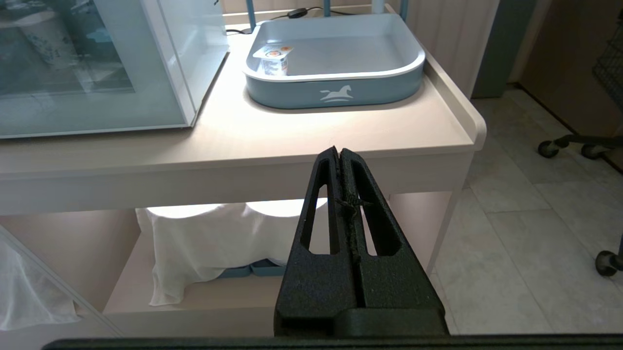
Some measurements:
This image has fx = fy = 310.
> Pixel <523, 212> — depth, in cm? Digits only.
145.6
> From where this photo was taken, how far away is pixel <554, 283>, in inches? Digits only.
48.4
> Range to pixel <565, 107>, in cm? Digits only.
190.3
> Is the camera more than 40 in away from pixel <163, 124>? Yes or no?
No.
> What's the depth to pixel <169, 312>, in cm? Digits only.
82.4
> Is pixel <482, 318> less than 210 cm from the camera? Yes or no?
Yes.
